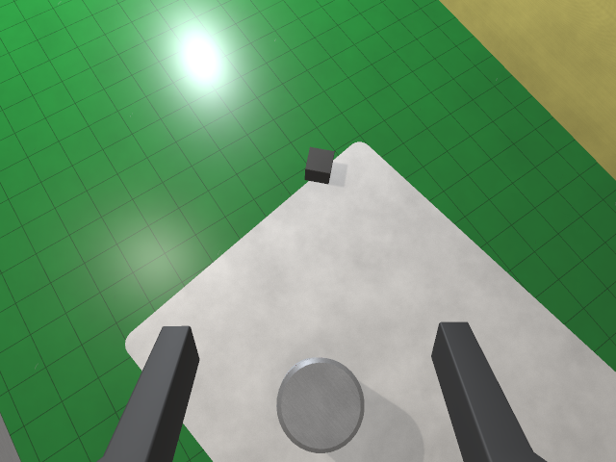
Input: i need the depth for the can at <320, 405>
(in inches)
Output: 12.9 inches, roughly.
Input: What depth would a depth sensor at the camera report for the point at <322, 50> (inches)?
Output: Roughly 22.6 inches.
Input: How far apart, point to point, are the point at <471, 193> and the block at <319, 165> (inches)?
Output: About 8.0 inches, straight-line.
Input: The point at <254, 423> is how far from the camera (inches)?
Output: Around 16.6 inches.
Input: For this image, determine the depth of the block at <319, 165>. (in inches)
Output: I'd estimate 19.0 inches.
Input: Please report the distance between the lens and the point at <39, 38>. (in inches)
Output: The depth is 22.2 inches.
